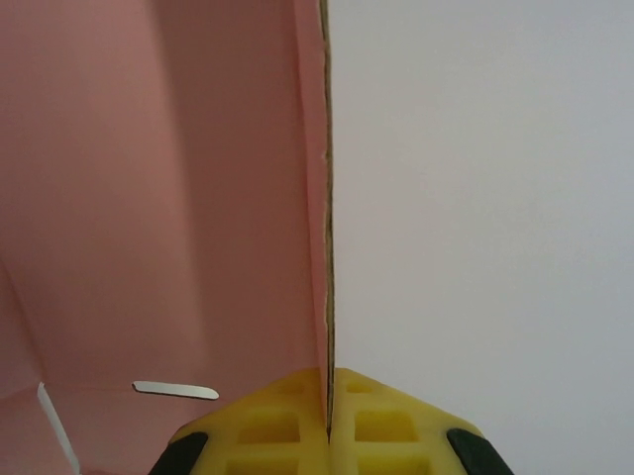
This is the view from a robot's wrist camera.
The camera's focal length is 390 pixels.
pixel (345, 430) z distance from camera = 0.064m.
measured depth of pixel (274, 398) = 0.076m.
real distance pixel (275, 425) to pixel (268, 432) = 0.002m.
pixel (260, 433) range from camera = 0.071m.
pixel (268, 432) camera range = 0.071m.
